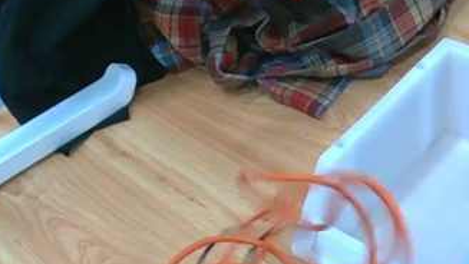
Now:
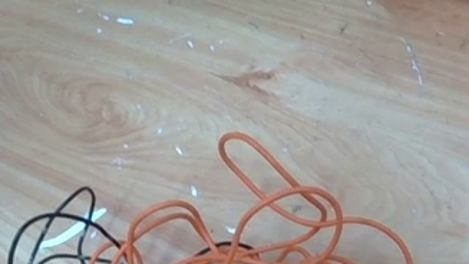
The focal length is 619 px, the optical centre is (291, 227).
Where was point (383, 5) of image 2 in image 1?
out of view
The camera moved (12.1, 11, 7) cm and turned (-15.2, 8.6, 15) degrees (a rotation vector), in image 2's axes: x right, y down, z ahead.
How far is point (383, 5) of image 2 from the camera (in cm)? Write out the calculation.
In image 1: out of view, so can't triangulate
Depth by eye ≈ 27.2 cm
